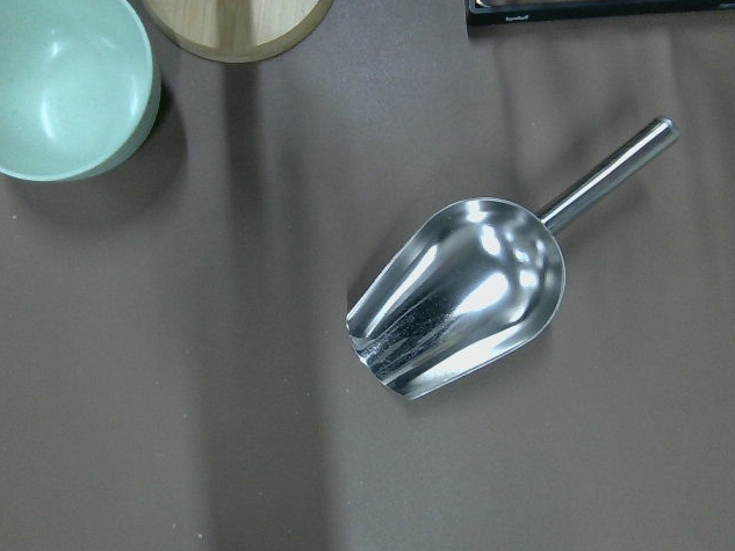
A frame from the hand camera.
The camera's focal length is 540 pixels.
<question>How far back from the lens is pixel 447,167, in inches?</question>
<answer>Approx. 14.6 inches</answer>
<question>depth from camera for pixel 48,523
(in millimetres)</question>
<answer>Approx. 375 millimetres</answer>
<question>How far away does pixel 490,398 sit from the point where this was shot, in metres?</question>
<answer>Approx. 0.364 metres</answer>
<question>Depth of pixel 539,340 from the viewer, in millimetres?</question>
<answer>Approx. 364 millimetres</answer>
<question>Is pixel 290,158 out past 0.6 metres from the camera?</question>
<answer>No</answer>
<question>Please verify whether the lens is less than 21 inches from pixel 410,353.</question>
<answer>Yes</answer>
